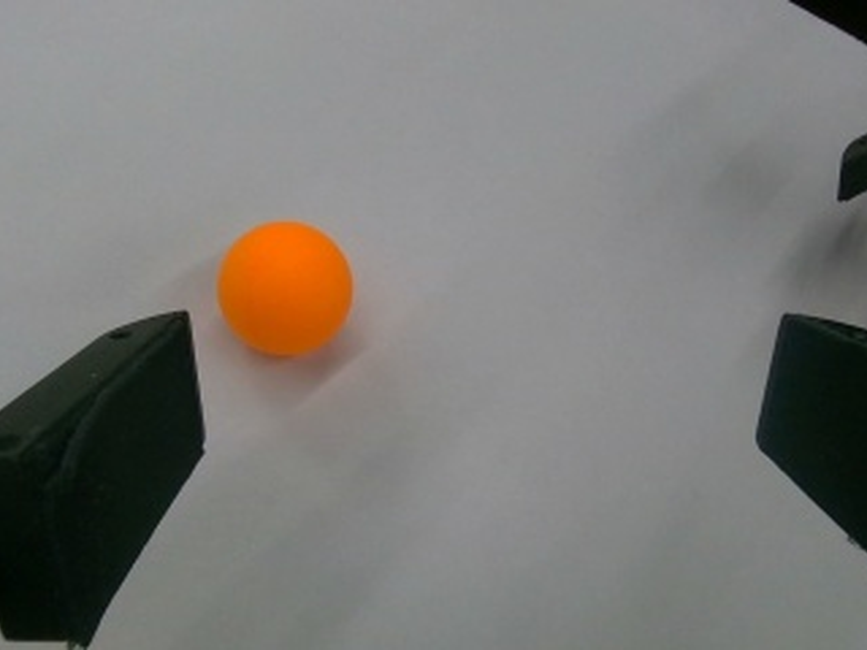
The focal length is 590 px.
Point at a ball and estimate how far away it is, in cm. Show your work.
Pixel: (285, 288)
Endpoints: (285, 220), (285, 356)
Size in pixels = 356 - 220 = 136 px
Physical size ≈ 4.0 cm
Distance = focal length * physical size / size in pixels = 590 * 4.0 / 136 = 17.4 cm
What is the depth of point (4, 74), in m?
0.226
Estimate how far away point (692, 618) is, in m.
0.173
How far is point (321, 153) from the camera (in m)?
0.239
